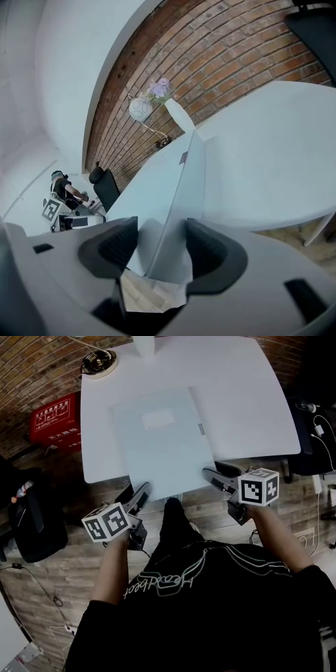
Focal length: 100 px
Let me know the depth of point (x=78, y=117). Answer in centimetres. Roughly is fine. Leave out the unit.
77

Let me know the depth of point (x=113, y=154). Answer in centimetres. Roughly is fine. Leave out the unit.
119

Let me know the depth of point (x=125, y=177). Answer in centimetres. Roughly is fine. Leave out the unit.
146

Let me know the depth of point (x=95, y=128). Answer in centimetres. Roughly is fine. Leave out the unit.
100

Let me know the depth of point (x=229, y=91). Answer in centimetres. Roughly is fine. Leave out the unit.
43

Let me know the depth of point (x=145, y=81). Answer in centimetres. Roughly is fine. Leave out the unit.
53

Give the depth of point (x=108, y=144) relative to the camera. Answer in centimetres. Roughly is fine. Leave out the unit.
110

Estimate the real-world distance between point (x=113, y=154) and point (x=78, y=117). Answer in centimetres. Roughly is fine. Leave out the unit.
59

